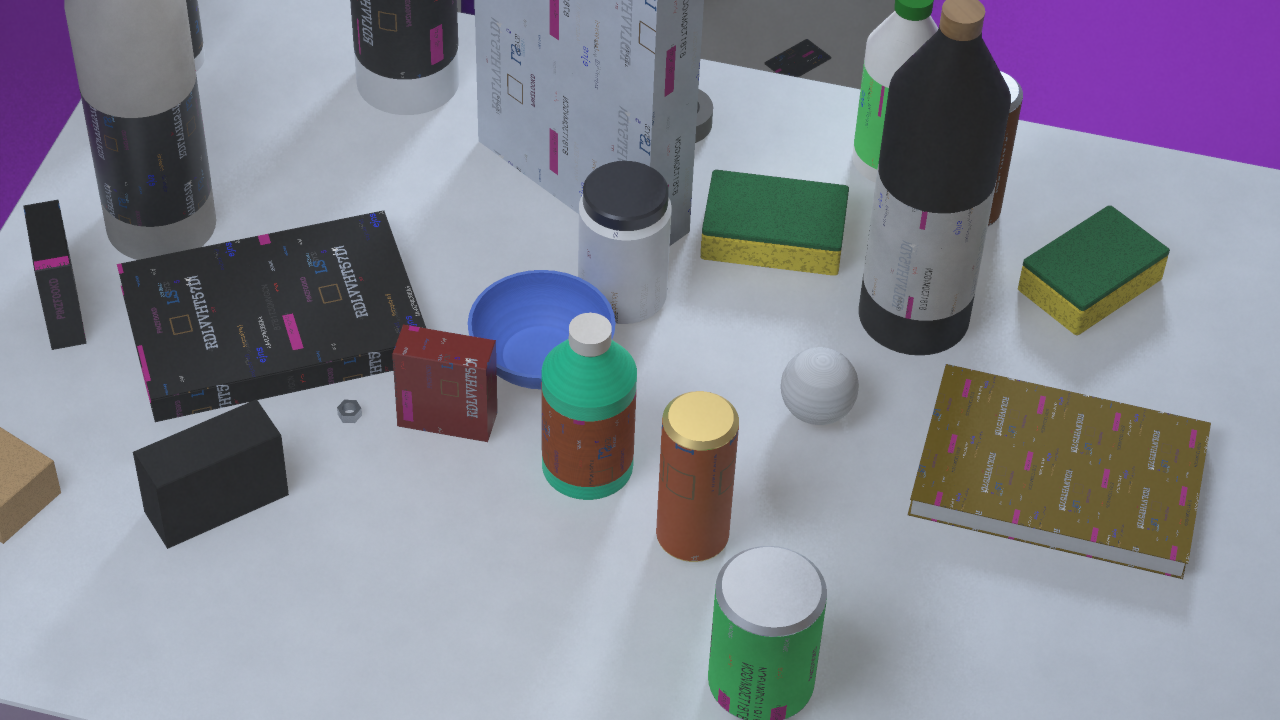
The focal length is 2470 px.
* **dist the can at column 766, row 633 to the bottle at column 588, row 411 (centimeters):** 23
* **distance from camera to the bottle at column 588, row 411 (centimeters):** 174
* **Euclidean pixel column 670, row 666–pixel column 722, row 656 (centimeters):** 8
